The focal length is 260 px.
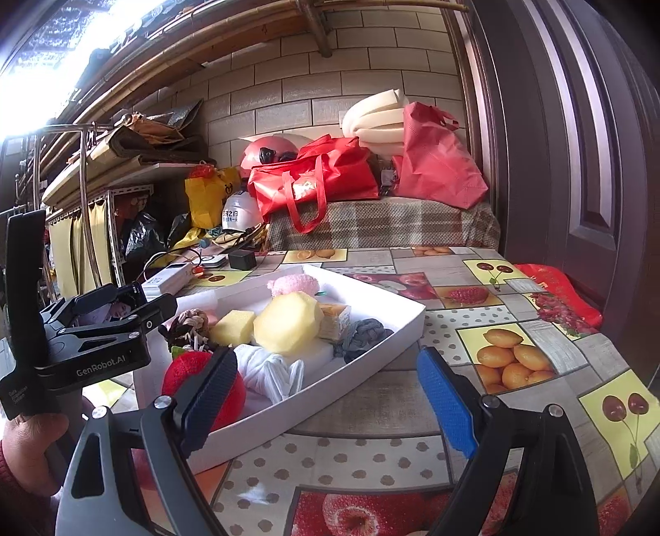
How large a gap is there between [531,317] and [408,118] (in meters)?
0.618

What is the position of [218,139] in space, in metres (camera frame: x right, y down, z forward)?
(-0.551, -0.646, 1.065)

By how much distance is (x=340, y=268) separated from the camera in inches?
21.34

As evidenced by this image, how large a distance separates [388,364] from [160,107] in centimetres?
169.7

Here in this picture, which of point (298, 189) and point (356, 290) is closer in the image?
point (356, 290)

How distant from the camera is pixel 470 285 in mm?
407

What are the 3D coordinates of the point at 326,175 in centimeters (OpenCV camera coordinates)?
(-0.9, -26.8, 70.6)

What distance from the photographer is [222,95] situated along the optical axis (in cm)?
98.8

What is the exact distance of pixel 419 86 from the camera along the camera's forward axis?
85.8 centimetres

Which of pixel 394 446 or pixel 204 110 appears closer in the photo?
pixel 394 446

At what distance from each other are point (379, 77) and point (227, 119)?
29.08 inches

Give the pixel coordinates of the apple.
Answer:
(189, 371)

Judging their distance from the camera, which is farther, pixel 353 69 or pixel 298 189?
pixel 353 69

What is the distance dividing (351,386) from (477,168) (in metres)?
0.703

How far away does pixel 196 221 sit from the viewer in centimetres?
93.5

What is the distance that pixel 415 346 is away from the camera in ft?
0.895

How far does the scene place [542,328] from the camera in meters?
0.250

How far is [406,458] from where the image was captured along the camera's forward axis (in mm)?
139
